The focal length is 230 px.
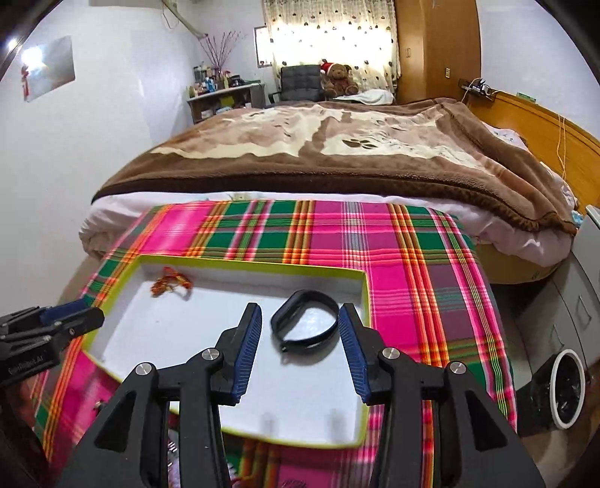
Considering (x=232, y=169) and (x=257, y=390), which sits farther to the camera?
(x=232, y=169)

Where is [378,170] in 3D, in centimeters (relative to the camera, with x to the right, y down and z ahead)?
(16.9, -17.1, 44.5)

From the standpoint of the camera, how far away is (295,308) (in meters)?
0.204

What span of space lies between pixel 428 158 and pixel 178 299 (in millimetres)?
768

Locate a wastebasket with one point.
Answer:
(566, 390)

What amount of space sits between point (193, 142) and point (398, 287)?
91.0 centimetres

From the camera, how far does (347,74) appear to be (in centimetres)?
180.7

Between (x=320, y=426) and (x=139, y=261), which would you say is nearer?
(x=320, y=426)

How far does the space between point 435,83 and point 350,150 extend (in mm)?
1401

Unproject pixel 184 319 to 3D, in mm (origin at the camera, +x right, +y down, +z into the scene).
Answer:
(-119, 71, 214)

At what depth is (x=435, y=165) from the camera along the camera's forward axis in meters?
0.561

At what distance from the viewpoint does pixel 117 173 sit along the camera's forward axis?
0.636 meters

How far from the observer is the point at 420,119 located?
1104 mm

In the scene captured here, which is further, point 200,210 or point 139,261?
point 200,210

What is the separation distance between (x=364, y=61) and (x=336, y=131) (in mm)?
1760

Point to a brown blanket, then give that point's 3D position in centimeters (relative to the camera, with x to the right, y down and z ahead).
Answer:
[337,149], at (12.9, -33.4, 69.9)

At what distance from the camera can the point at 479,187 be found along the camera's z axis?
38.2 centimetres

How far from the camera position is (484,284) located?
20.7 centimetres

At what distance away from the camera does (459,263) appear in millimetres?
235

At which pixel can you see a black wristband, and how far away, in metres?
(306, 324), 0.204 metres
